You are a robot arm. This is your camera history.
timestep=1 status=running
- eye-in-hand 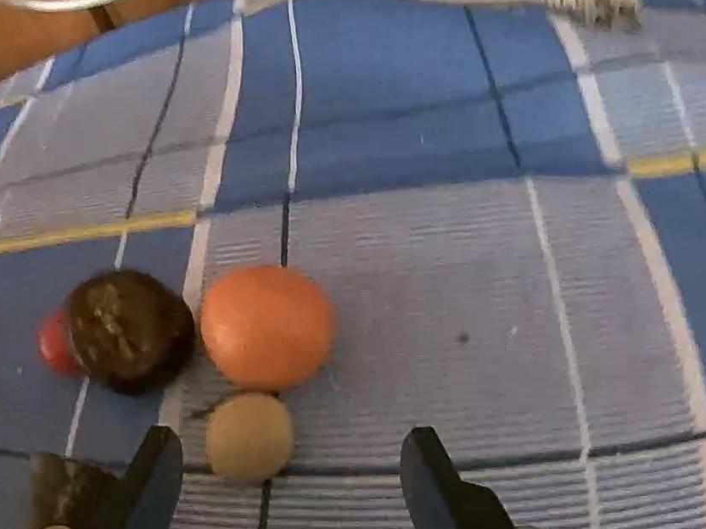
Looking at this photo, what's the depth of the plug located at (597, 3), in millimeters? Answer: 208mm
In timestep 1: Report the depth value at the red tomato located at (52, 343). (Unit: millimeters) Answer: 179mm
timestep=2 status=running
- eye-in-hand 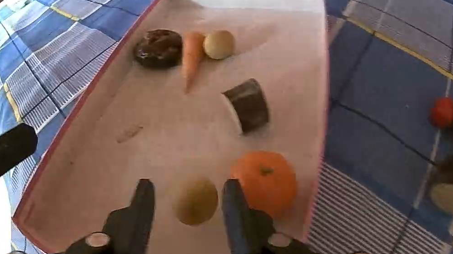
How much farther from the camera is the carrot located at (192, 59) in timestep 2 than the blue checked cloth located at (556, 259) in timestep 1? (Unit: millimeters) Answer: 82mm
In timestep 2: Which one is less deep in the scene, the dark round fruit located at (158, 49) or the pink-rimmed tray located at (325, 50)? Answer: the pink-rimmed tray
